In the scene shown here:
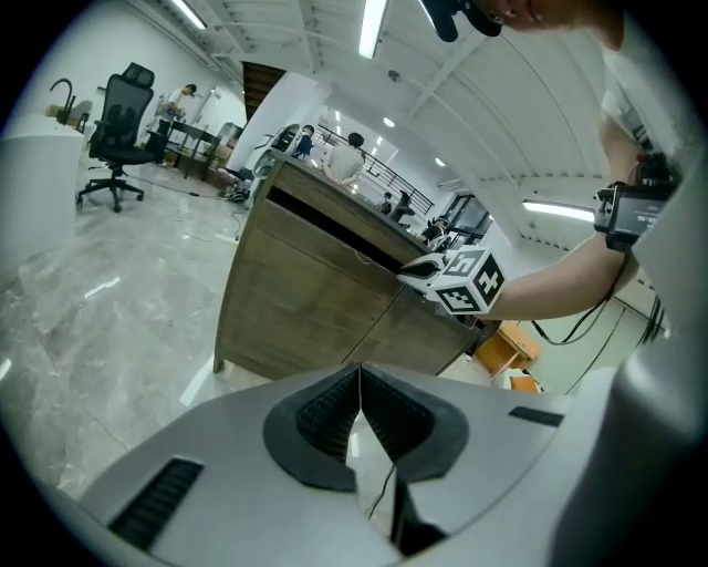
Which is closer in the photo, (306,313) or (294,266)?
(294,266)

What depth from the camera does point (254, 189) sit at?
2232mm

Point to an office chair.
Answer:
(116,132)

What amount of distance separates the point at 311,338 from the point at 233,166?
3.86 meters

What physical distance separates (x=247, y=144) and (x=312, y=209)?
380.3cm

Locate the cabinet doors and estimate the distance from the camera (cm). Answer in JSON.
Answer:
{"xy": [315, 298], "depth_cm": 39.5}

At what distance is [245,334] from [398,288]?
1.484 feet

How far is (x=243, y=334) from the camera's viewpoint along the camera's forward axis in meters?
0.42

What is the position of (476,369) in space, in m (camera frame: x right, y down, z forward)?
(1.873, 1.407, 2.131)

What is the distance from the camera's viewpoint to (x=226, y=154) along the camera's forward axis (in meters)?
2.26

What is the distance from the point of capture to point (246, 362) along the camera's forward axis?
0.47m

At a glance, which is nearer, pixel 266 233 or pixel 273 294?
pixel 266 233

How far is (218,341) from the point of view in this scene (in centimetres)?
42.6

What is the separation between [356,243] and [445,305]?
0.725 feet

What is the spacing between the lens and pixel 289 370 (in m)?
0.49

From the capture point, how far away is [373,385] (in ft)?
0.31

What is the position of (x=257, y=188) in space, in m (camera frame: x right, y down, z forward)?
(-1.561, -1.428, 2.186)

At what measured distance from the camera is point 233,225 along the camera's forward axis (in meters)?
1.58
